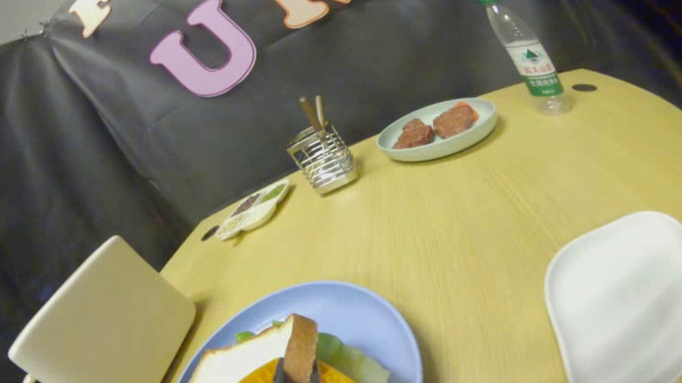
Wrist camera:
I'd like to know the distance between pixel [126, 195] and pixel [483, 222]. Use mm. 999 millimeters
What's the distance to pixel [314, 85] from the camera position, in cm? 78.1 centimeters
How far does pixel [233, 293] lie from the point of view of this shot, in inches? 14.4 inches
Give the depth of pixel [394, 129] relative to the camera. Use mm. 582 millimeters
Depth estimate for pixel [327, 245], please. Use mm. 362 millimeters
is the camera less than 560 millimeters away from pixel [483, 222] yes
